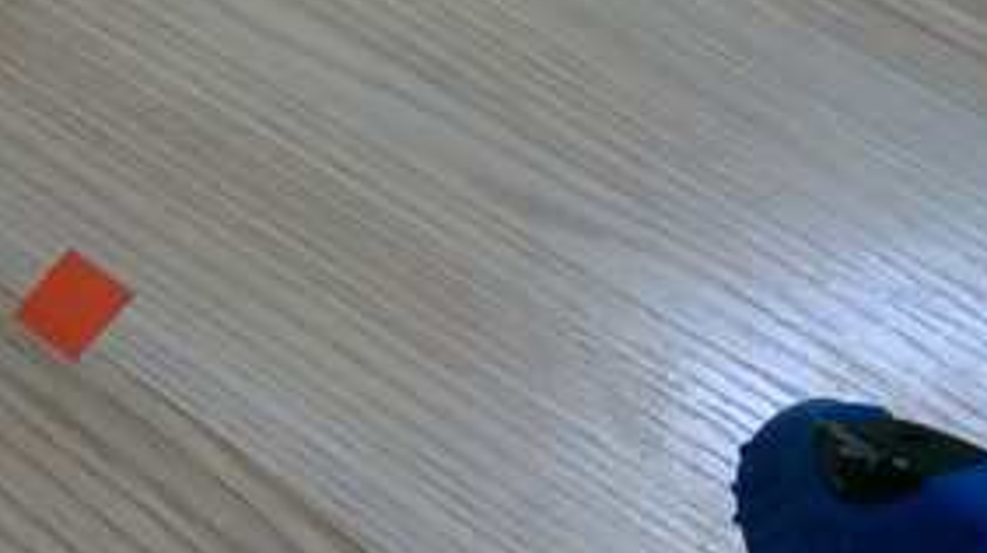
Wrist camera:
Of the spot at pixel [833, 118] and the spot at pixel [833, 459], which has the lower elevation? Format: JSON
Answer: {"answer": "spot at pixel [833, 118]"}
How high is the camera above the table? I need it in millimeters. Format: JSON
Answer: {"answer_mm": 280}
